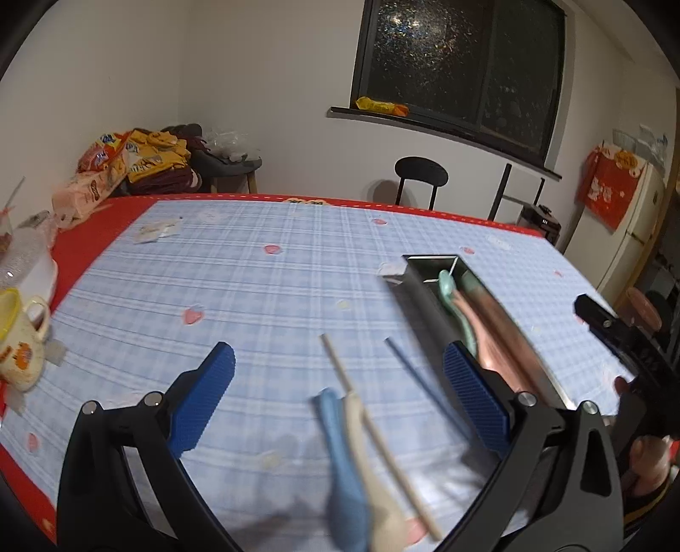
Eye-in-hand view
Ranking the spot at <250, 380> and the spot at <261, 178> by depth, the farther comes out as the spot at <261, 178>.
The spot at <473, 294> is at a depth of 12.6 inches.
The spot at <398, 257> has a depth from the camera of 16.0 inches.
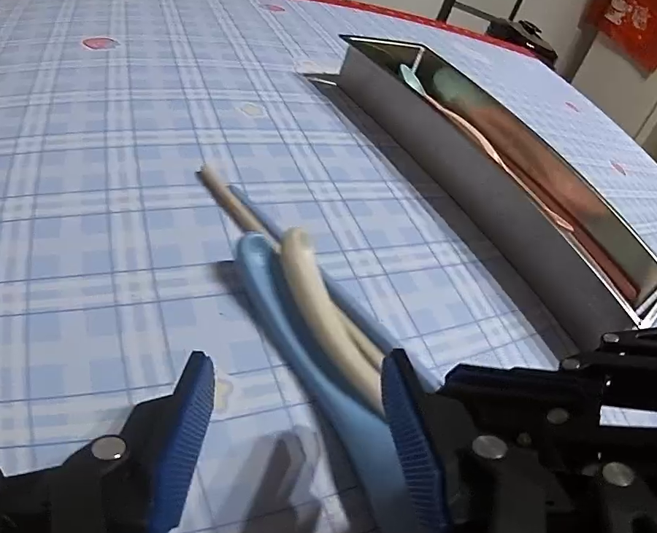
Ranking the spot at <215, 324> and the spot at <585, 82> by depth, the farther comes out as the spot at <585, 82>.
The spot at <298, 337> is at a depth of 6.5 inches.
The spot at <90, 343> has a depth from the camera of 5.5 inches.
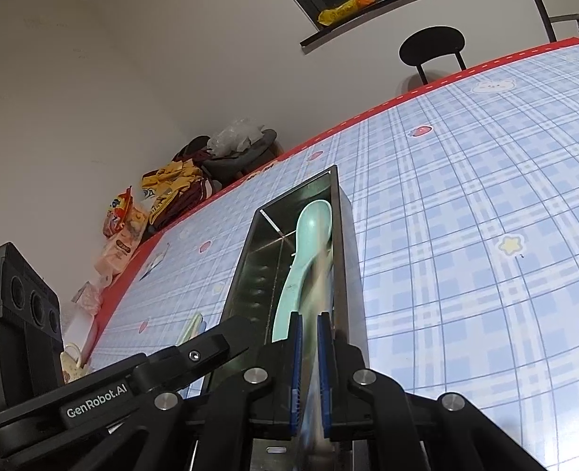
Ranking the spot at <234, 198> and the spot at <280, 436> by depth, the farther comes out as the spot at <234, 198>.
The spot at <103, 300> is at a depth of 28.4 inches.
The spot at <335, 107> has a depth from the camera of 45.0 inches.
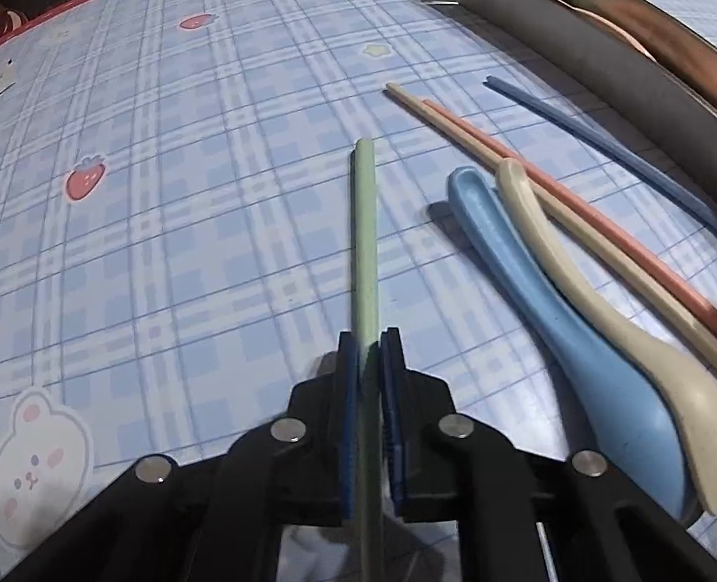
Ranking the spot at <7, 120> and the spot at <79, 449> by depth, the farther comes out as the spot at <7, 120>.
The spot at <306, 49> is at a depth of 8.7 inches.
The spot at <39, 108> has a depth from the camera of 8.6 inches.
